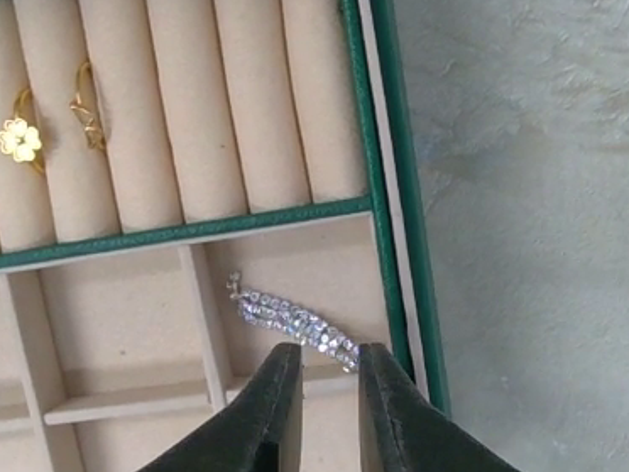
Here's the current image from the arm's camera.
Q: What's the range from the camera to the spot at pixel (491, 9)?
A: 0.22 m
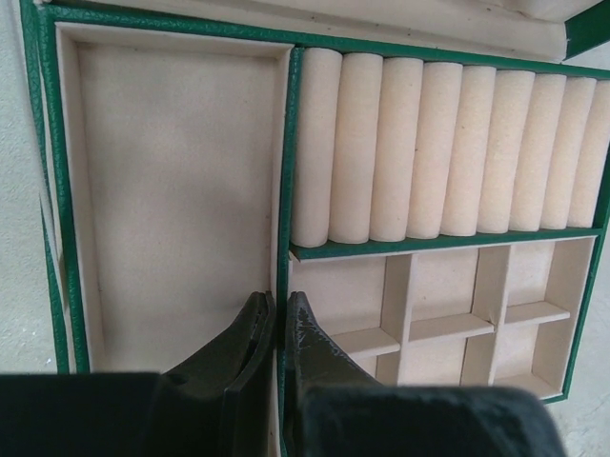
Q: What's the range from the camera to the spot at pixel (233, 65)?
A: 0.13 m
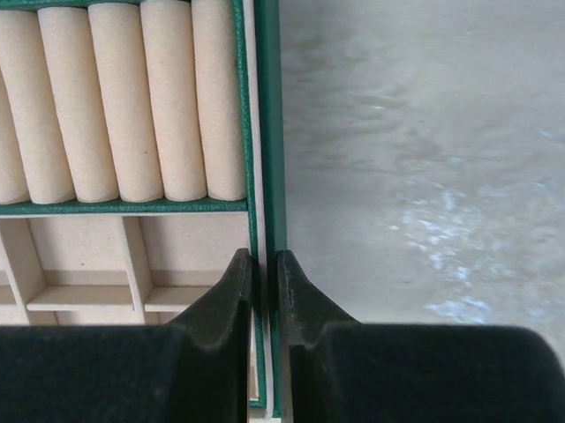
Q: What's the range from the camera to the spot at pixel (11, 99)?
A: 0.13 m
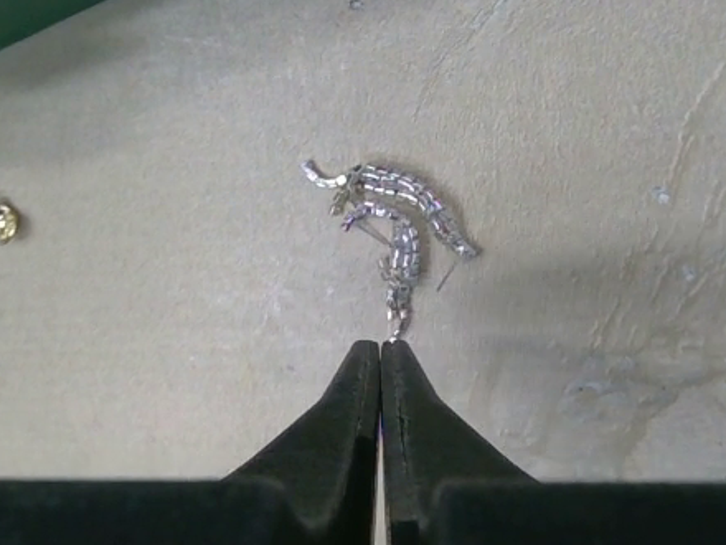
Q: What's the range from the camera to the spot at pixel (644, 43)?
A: 0.15 m
